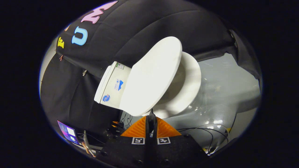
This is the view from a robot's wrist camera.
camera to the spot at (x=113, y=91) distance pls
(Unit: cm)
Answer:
46.4 cm or so.
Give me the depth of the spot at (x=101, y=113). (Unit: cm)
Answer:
About 104.6 cm from the camera.
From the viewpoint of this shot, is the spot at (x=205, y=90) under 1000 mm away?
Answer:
Yes
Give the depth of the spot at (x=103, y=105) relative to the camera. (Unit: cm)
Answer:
That's 111.2 cm.
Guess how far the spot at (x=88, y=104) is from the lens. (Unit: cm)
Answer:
It's roughly 89.4 cm from the lens.
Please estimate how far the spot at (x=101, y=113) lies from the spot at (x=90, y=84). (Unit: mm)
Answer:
Roughly 592 mm in a straight line.
